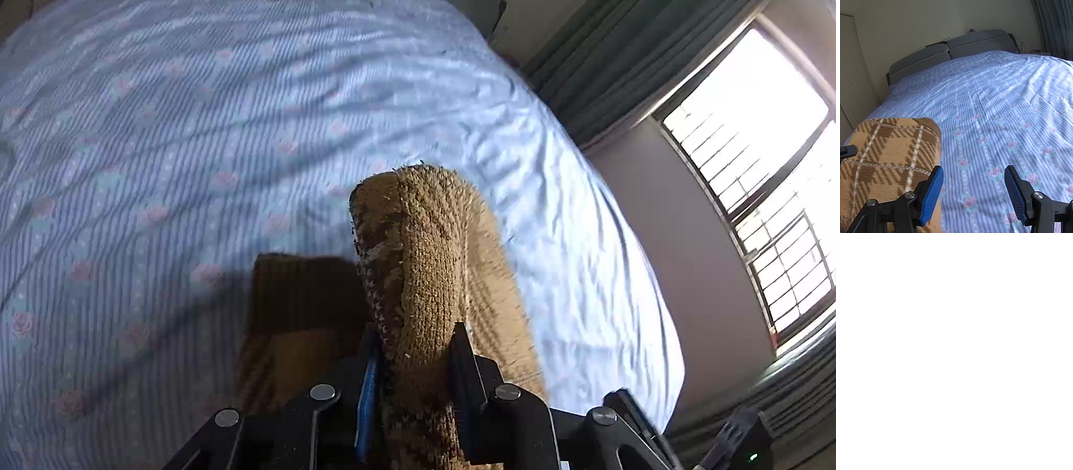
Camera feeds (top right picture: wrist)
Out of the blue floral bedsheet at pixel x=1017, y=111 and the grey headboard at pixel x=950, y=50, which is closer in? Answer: the blue floral bedsheet
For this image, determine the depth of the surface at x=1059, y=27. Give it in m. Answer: 1.229 meters
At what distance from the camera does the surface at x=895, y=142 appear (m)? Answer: 0.215 meters
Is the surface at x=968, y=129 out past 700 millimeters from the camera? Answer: no
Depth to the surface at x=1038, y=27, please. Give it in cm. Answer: 167.6 centimeters
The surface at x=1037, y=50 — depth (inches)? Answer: 74.8 inches
